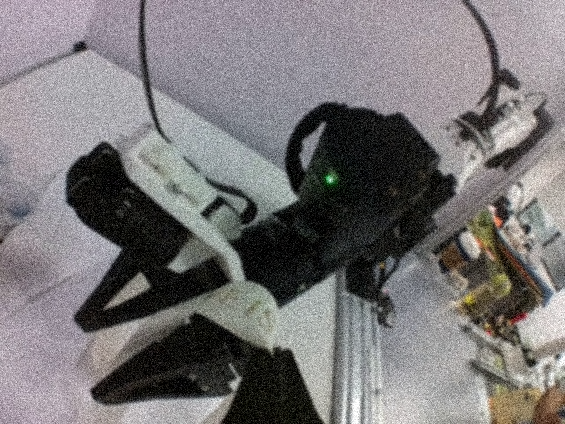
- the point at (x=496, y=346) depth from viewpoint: 716 mm
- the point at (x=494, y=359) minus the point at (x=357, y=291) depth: 140 mm
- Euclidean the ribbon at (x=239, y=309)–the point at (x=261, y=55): 569 mm
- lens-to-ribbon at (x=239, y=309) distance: 100 mm
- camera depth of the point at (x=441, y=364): 540 mm
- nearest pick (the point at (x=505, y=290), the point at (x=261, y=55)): the point at (x=261, y=55)
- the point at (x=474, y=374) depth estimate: 590 mm
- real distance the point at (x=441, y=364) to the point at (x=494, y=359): 335 mm
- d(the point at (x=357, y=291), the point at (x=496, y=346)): 666 mm
